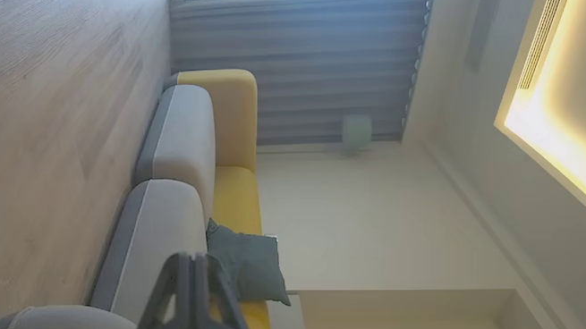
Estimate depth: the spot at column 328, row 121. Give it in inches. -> 162.9 in
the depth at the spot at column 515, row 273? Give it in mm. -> 2771 mm
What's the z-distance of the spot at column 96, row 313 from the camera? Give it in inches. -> 27.2 in
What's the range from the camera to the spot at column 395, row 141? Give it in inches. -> 166.1 in
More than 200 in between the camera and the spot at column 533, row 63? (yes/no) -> no
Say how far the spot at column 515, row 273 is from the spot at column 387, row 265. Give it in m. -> 0.707 m
